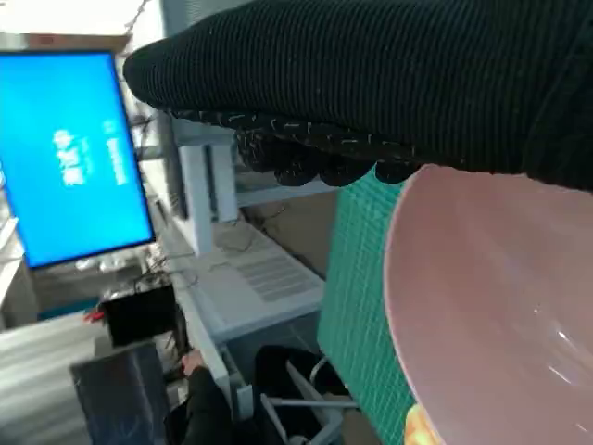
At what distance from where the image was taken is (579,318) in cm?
15.2

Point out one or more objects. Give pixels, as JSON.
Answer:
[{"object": "blue screen", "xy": [69, 152]}]

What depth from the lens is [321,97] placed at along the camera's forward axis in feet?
0.220

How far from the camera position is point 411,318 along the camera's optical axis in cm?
17.9

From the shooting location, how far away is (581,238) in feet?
0.464

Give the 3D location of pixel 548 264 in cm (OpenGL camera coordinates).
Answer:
(10.6, -1.8, -15.5)

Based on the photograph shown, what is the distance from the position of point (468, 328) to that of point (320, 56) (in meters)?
0.160

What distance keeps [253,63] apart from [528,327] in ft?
0.554

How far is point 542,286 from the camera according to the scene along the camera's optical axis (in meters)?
0.161

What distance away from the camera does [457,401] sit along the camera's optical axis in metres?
0.171

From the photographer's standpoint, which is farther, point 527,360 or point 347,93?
point 527,360

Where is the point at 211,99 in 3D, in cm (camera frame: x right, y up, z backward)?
(-1.8, 2.5, -7.8)

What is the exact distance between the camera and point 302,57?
66 millimetres

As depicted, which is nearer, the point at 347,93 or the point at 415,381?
the point at 347,93

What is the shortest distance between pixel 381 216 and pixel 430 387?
194 mm

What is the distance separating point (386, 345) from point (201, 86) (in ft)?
1.159

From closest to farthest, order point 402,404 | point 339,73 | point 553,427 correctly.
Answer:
point 339,73, point 553,427, point 402,404

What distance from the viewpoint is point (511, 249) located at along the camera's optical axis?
0.539ft
